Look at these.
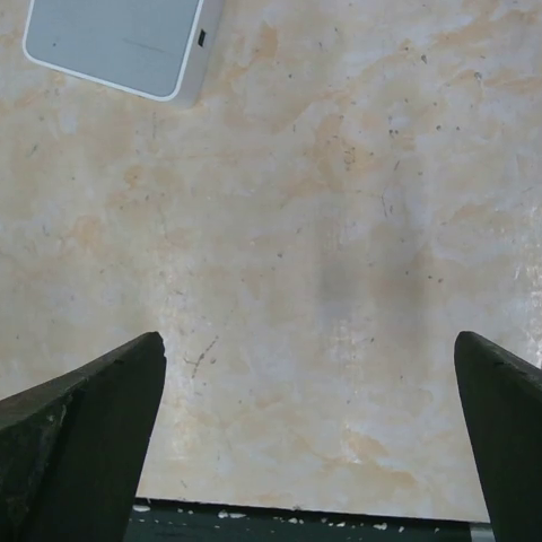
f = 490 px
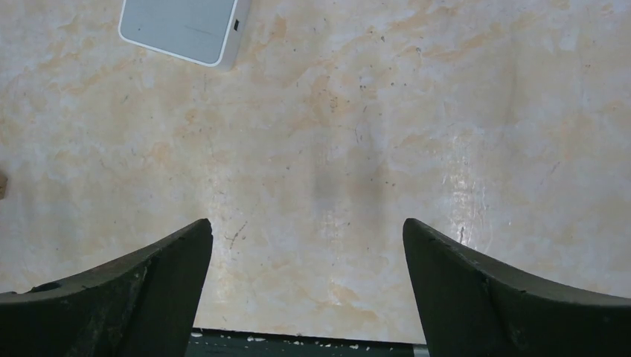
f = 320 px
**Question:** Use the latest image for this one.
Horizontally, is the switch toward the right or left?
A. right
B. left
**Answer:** B

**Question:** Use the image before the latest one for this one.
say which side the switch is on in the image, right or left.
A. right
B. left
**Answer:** B

